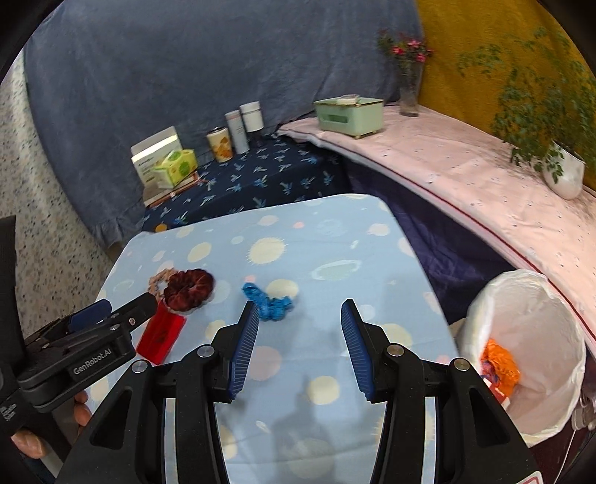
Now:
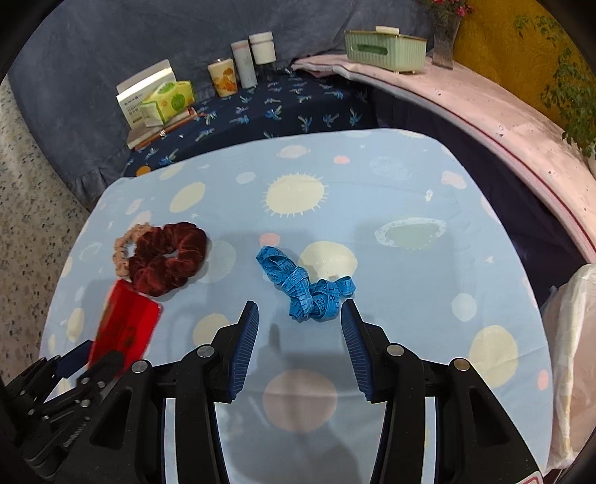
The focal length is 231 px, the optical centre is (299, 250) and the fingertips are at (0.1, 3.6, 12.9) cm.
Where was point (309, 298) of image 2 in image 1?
[267, 307]
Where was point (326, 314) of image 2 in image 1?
[276, 316]
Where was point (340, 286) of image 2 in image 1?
[284, 301]
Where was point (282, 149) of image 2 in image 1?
[261, 218]
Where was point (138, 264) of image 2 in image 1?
[171, 292]
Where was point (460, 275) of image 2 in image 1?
[366, 294]
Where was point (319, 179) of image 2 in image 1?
[282, 240]
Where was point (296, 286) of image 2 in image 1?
[261, 301]
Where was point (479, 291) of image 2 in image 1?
[379, 302]
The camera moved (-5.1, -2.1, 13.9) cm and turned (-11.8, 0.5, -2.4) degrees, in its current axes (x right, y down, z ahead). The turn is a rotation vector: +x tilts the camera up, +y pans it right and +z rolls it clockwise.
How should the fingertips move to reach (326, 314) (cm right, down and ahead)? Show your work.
In image 1: (276, 316)
Lens distortion: small
Without the rotation = (276, 316) rotated by (11.8, -0.5, 2.4) degrees = (273, 266)
Shift in x = 273 - 326 = -53 px
Pixels from centre = 273 - 299 = -26 px
Depth = (focal length * move right - pixels from centre * move ahead) / shift = (231 * (-5.1) - (-26) * 13.9) / (-53) = (-1178.1 - (-361.4)) / (-53) = -816.7 / (-53) = 15.4 cm
Right of the camera = (x - centre x) * depth / focal length = (326 - 299) * 15.4 / 231 = 1.8 cm
Down from the camera = (y - centre y) * depth / focal length = (314 - 250) * 15.4 / 231 = 4.3 cm
From the fingertips = (right, down, depth) - fingertips = (1.8, 4.3, 15.4) - (0.1, 3.6, 12.9) = (1.7, 0.7, 2.5) cm
Between the fingers? no
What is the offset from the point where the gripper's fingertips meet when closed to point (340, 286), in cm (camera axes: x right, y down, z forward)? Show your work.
In image 1: (284, 301)
Lens distortion: small
Without the rotation = (284, 301) rotated by (11.8, -0.5, 2.4) degrees = (281, 252)
Shift in x = 281 - 340 = -59 px
Pixels from centre = 281 - 299 = -18 px
Depth = (focal length * move right - pixels from centre * move ahead) / shift = (231 * (-5.1) - (-18) * 13.9) / (-59) = (-1178.1 - (-250.2)) / (-59) = -927.9 / (-59) = 15.7 cm
Right of the camera = (x - centre x) * depth / focal length = (340 - 299) * 15.7 / 231 = 2.8 cm
Down from the camera = (y - centre y) * depth / focal length = (286 - 250) * 15.7 / 231 = 2.4 cm
From the fingertips = (right, down, depth) - fingertips = (2.8, 2.4, 15.7) - (0.1, 3.6, 12.9) = (2.7, -1.2, 2.8) cm
Between the fingers? no
